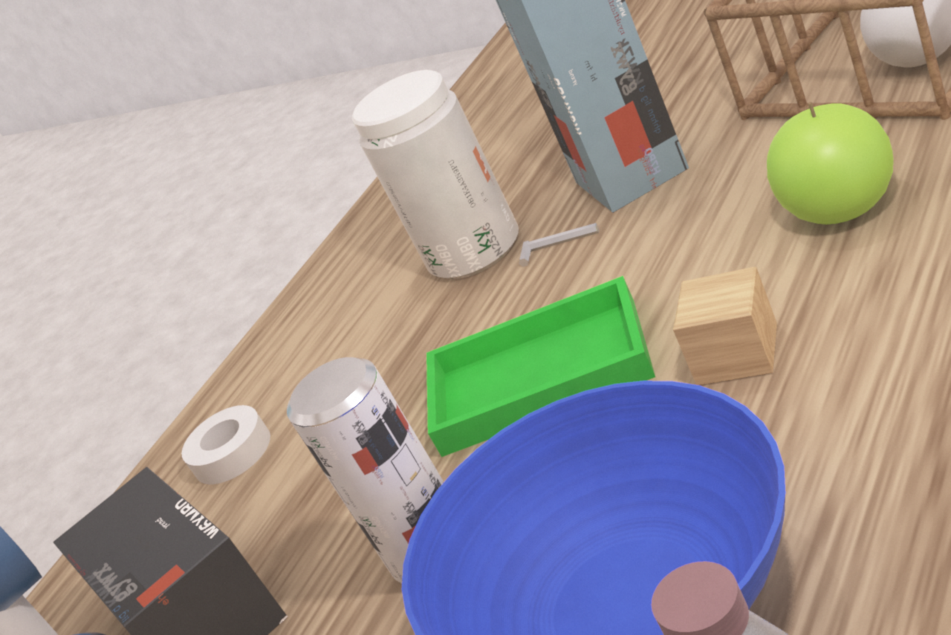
Now find how far the can at x=366, y=452 is from the jar at x=435, y=175.
[a] 31.6 cm [b] 47.4 cm [c] 21.1 cm
-> a
What's the distance to the can at x=366, y=452 from the camera position?
[a] 35.0 cm [b] 65.4 cm
-> b
Which object lies further away from the lens, the hex key at x=555, y=241 or the box at x=167, y=566?
[a] the box [b] the hex key
-> b
